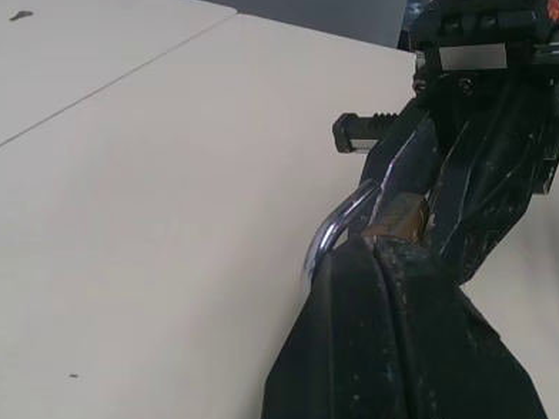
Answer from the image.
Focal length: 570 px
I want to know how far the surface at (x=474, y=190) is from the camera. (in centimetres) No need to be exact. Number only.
11
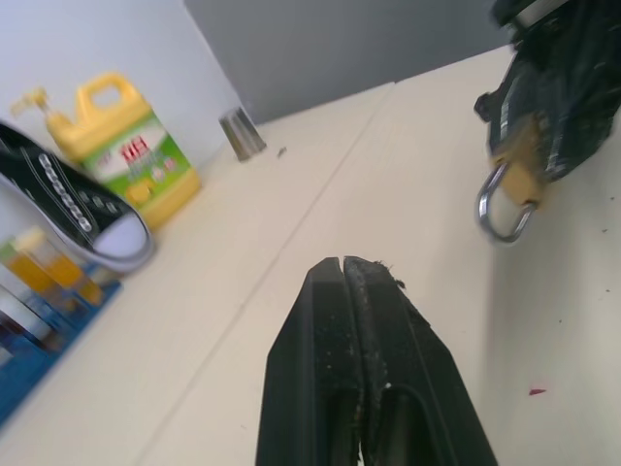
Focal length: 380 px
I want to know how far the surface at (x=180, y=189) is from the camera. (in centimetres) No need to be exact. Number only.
65
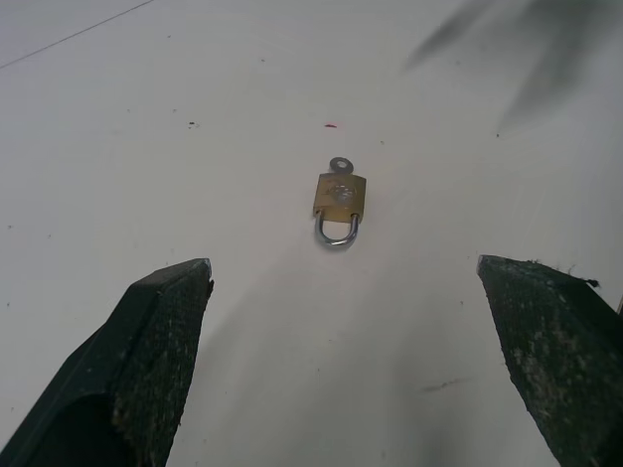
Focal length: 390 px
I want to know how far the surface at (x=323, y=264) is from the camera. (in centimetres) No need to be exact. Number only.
17
